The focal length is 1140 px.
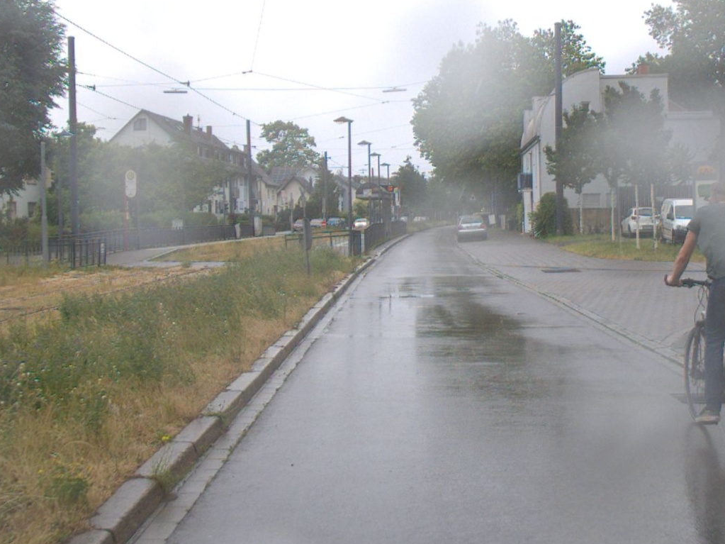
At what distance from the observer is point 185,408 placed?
830cm

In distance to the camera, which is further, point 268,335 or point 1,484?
point 268,335

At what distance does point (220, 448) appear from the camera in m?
7.39

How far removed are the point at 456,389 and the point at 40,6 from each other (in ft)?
152

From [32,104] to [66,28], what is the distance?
5.37 m

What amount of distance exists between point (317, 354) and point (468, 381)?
8.94 ft

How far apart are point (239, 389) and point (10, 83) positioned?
44133 mm

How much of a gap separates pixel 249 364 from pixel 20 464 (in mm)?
4776

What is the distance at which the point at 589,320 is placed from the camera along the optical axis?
16446 mm

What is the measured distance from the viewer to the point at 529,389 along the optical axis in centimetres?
997

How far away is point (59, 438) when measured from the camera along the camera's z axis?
23.8 feet

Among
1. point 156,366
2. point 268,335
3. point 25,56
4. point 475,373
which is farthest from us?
point 25,56

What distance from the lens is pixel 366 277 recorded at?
93.8 ft

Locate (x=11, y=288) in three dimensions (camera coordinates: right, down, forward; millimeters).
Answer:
(-8708, 363, 29127)

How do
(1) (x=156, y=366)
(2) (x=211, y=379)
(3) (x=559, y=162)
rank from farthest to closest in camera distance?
1. (3) (x=559, y=162)
2. (2) (x=211, y=379)
3. (1) (x=156, y=366)

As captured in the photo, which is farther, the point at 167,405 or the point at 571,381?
the point at 571,381

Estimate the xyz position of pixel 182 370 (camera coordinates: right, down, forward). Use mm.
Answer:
(-1457, 760, 9472)

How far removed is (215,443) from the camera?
778 centimetres

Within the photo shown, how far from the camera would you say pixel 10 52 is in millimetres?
52547

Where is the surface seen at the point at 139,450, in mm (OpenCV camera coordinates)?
(-1341, 1022, 7072)

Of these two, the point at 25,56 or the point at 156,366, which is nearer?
the point at 156,366

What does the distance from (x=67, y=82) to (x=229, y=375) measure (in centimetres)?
4899

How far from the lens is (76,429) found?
7.04 metres
